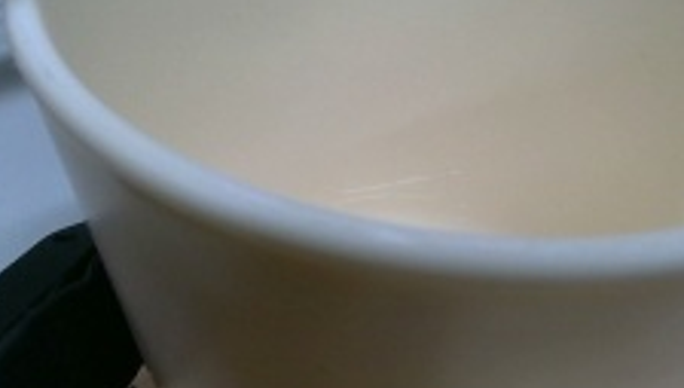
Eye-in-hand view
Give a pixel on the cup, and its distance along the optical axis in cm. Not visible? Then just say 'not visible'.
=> (477, 145), 12.3 cm
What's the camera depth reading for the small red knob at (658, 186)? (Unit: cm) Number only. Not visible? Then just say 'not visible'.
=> not visible
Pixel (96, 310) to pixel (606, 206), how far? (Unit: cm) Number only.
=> 8.0
